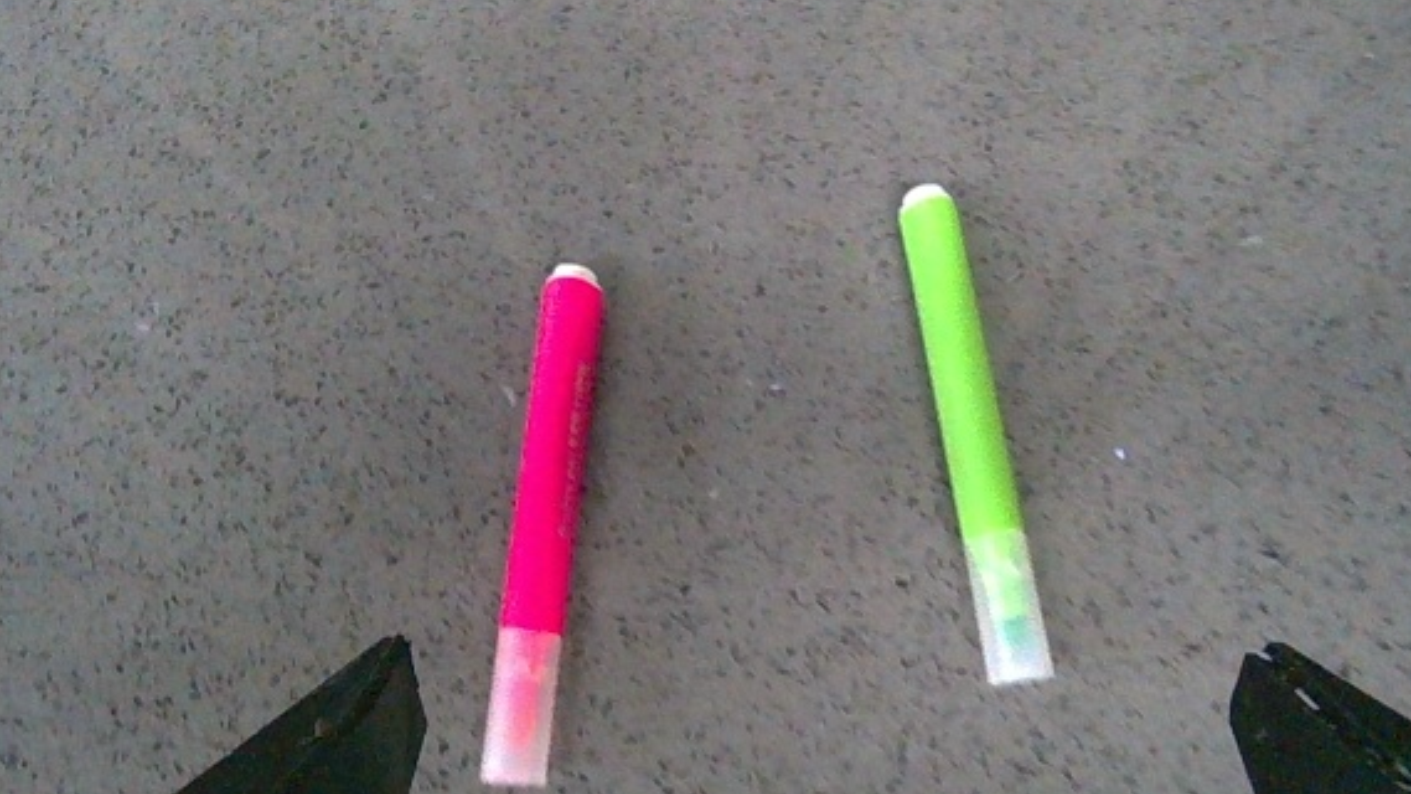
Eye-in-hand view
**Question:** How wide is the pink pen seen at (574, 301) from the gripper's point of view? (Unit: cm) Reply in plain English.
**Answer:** The pink pen seen at (574, 301) measures 1.4 centimetres across.

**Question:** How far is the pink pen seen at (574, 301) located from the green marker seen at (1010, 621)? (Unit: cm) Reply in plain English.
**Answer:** The distance from the pink pen seen at (574, 301) to the green marker seen at (1010, 621) is 13.4 centimetres.

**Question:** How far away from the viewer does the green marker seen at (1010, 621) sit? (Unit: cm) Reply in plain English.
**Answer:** Measured from the camera, the green marker seen at (1010, 621) is 23.0 centimetres away.

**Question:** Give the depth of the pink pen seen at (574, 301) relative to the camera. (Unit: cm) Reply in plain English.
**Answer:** The camera is separated from the pink pen seen at (574, 301) by 25.7 centimetres.

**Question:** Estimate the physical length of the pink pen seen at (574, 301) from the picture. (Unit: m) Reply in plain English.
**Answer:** The maximum extent of the pink pen seen at (574, 301) is roughly 0.130 metres.

